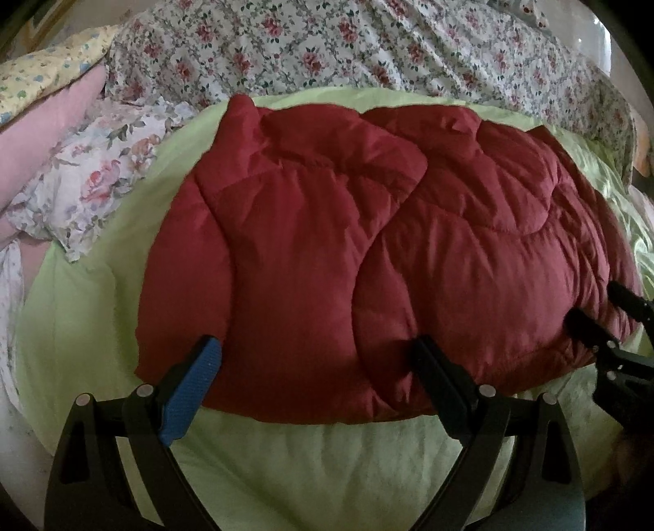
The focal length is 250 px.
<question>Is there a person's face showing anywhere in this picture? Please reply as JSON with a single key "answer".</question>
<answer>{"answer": "no"}</answer>
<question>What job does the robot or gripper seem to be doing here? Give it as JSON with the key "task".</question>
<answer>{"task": "handling or folding a puffy quilted item on a fabric-covered surface"}</answer>
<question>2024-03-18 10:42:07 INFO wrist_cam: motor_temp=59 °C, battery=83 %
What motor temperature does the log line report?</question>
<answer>59 °C</answer>
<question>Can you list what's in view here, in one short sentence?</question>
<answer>A puffy red quilted item lies on light green fabric, with floral, pink and yellow patterned fabrics around it and black gripper parts at the edges.</answer>
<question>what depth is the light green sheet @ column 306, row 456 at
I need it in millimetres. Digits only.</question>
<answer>144</answer>
